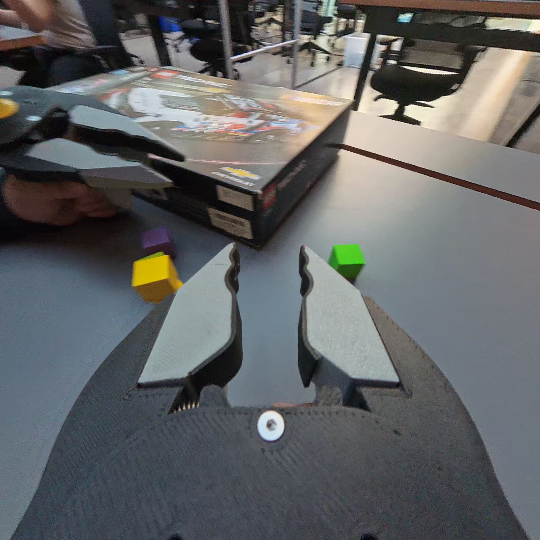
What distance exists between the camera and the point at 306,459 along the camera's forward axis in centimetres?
4.5

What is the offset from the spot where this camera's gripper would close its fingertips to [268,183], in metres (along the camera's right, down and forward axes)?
(-0.001, -0.065, 0.053)

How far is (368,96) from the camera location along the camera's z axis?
267.8 cm

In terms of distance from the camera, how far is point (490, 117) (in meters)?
2.211

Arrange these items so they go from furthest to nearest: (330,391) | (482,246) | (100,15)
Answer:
(100,15) → (482,246) → (330,391)

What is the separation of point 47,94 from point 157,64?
464.2 centimetres

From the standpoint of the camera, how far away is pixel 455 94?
262.5cm

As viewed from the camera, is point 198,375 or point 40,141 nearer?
point 198,375

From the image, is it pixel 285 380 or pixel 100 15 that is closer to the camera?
pixel 285 380

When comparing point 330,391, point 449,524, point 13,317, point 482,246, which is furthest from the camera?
point 482,246

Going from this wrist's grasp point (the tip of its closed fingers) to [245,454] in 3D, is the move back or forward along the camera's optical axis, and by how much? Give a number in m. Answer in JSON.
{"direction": "back", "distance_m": 0.107}

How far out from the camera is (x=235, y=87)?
37.7 cm

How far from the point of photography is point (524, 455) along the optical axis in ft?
0.477

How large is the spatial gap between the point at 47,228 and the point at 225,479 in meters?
0.353

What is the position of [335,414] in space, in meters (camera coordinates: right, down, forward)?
(0.015, 0.033, 0.052)

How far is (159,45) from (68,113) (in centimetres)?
334.2

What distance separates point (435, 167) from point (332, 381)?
42.3cm

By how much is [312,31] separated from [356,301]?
459.9 centimetres

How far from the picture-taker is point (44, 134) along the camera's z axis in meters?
0.191

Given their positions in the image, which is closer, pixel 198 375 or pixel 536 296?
pixel 198 375

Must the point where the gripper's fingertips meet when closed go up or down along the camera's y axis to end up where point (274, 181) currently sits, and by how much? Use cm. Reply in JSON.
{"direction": "up", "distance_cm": 6.9}

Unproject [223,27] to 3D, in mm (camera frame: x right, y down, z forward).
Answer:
(-345, -1798, 1677)

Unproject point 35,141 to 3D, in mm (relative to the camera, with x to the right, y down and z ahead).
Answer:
(-187, -103, 181)

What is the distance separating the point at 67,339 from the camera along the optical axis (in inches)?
7.62

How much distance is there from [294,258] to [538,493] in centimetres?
22.7

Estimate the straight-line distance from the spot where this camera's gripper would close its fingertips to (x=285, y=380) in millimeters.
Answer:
101

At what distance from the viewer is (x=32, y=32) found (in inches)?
47.59
